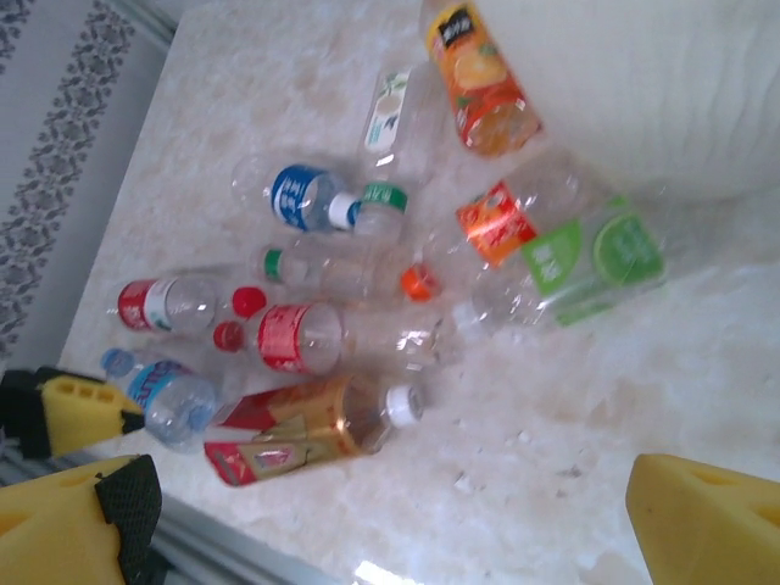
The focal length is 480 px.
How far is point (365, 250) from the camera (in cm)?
39.5
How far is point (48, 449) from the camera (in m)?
0.307
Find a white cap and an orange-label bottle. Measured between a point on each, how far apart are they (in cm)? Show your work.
White cap: at (402, 401), depth ~ 34.9 cm
Orange-label bottle: at (494, 116), depth ~ 36.9 cm
Gap in the image plane ~ 22.7 cm
Depth gap = 36.9 - 34.9 = 2.0 cm
Distance = sqrt(gap in the image plane**2 + depth gap**2) = sqrt(22.7**2 + 2.0**2) = 22.8 cm
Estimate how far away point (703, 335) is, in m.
0.304
